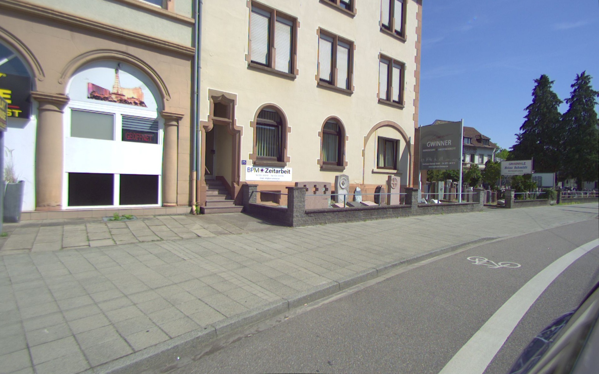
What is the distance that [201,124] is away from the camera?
1161 centimetres

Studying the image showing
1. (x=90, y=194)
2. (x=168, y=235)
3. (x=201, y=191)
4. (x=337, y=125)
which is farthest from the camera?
(x=337, y=125)

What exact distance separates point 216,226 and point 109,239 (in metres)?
2.40

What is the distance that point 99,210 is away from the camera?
8115 millimetres

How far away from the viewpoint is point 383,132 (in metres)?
15.1

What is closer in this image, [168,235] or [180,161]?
[168,235]

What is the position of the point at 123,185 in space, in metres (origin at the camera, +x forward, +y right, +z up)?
(8.72, -4.84, -0.05)

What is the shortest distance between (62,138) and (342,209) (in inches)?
304

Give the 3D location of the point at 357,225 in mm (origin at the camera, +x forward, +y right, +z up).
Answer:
(9021, 1807, -1184)

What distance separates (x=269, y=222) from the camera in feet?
27.1

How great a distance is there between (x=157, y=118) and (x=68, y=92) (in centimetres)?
213

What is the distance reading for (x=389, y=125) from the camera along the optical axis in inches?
607

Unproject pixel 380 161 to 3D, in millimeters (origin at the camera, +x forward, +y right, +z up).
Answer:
(16005, 4374, 1102)

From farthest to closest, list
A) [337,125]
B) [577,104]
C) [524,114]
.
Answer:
[524,114] → [577,104] → [337,125]

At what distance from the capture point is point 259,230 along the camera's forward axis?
7.64 m

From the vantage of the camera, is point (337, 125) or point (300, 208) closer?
point (300, 208)

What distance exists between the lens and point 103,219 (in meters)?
7.91

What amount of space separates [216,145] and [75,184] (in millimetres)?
4075

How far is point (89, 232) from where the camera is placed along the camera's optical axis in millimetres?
6505

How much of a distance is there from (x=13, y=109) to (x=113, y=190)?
9.01 feet

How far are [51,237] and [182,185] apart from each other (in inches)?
153

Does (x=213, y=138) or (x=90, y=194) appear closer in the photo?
(x=90, y=194)

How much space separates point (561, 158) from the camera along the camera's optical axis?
40.8 m
